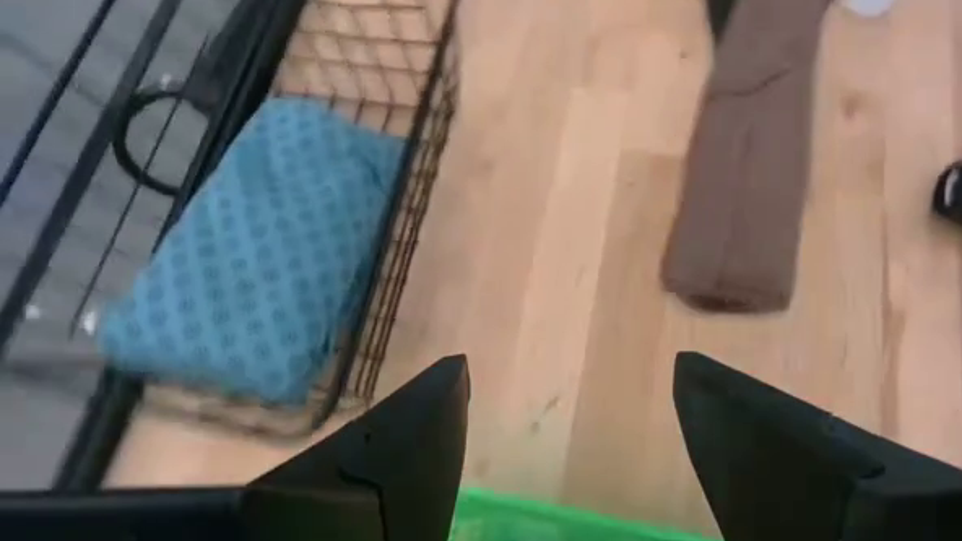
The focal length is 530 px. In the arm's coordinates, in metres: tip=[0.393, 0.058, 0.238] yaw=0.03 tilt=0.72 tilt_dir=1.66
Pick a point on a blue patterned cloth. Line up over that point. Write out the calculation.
Blue patterned cloth: at (229, 319)
Going straight down, the gripper lands at: (564, 447)
Error right in the image ≈ -0.184 m
Error up in the image ≈ 0.065 m
Image right, in the arm's axes = (cos(yaw), sin(yaw)) = (cos(0.03), sin(0.03)) = (1.000, 0.030)
Image up, in the arm's axes = (-sin(yaw), cos(yaw)) = (-0.030, 1.000)
Move = error right × image right + error up × image up = -0.184 × (1.000, 0.030) + 0.065 × (-0.030, 1.000) = (-0.186, 0.059) m
Target = tip + move = (0.393, 0.058) + (-0.186, 0.059) = (0.207, 0.117) m
Length of the move = √((-0.186)² + 0.059²) = 0.195 m
Lined up before moving (within 0.02 m)? 0.195 ≥ 0.02, so no
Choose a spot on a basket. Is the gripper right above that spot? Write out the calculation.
Basket: at (345, 43)
Going straight down, the gripper lands at: (564, 447)
Error right in the image ≈ -0.179 m
Error up in the image ≈ 0.336 m
Image right, in the arm's axes = (cos(yaw), sin(yaw)) = (cos(0.03), sin(0.03)) = (1.000, 0.030)
Image up, in the arm's axes = (-sin(yaw), cos(yaw)) = (-0.030, 1.000)
Move = error right × image right + error up × image up = -0.179 × (1.000, 0.030) + 0.336 × (-0.030, 1.000) = (-0.189, 0.331) m
Target = tip + move = (0.393, 0.058) + (-0.189, 0.331) = (0.204, 0.389) m
Length of the move = √((-0.189)² + 0.331²) = 0.381 m
Lined up (within 0.02 m)? 0.381 ≥ 0.02, so no
